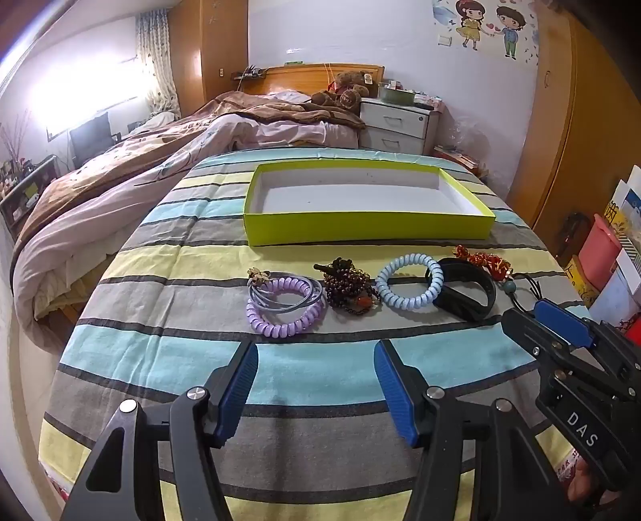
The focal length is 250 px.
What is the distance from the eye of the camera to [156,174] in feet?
1.713

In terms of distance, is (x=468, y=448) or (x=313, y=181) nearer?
(x=468, y=448)

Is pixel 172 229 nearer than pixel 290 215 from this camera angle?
No

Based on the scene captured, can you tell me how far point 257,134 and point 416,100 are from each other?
0.926 meters

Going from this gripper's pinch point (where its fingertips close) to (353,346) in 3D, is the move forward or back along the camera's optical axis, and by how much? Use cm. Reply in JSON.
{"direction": "forward", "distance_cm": 2.8}

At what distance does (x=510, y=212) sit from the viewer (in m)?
0.316

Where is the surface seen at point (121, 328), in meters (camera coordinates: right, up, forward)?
(-0.161, -0.039, 0.151)

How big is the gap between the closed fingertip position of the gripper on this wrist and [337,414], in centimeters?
4.3

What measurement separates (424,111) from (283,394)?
138.6 cm

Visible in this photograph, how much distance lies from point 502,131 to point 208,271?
183.0 cm

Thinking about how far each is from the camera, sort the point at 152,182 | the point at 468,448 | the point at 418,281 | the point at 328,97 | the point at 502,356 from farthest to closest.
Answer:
the point at 328,97 > the point at 152,182 > the point at 418,281 > the point at 502,356 > the point at 468,448

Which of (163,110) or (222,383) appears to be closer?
(222,383)

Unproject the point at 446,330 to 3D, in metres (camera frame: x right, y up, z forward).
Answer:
(0.097, -0.038, 0.165)

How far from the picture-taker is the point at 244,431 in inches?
4.53

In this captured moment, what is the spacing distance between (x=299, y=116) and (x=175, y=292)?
1229 millimetres

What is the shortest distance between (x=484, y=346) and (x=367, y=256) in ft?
0.425

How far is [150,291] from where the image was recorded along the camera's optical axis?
0.181 m

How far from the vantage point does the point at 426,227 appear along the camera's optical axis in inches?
9.08

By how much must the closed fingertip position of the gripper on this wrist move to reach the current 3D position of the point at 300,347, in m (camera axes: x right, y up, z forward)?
(-0.011, -0.009, 0.026)

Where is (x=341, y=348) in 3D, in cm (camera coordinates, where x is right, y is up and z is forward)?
(1.6, -4.4, 15.7)

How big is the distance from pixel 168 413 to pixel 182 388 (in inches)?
3.01

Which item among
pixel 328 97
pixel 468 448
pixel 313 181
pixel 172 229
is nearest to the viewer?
pixel 468 448

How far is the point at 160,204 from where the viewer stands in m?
0.298

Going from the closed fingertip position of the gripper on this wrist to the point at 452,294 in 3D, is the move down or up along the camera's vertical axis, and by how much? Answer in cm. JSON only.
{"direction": "up", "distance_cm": 2.4}

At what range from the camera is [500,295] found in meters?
0.190

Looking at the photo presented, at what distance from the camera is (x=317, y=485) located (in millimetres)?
94

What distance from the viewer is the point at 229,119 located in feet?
2.270
